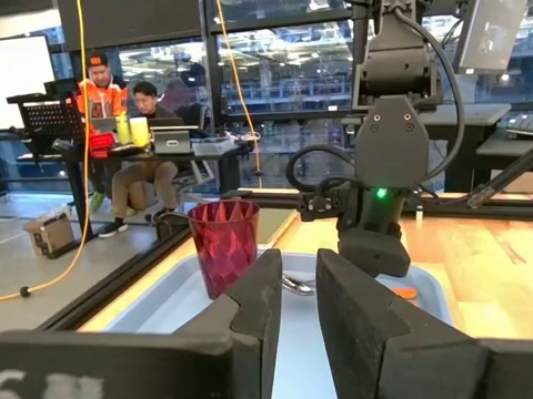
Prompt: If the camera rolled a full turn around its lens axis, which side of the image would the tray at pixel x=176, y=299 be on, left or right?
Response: left

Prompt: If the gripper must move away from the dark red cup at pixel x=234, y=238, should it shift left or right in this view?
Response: right

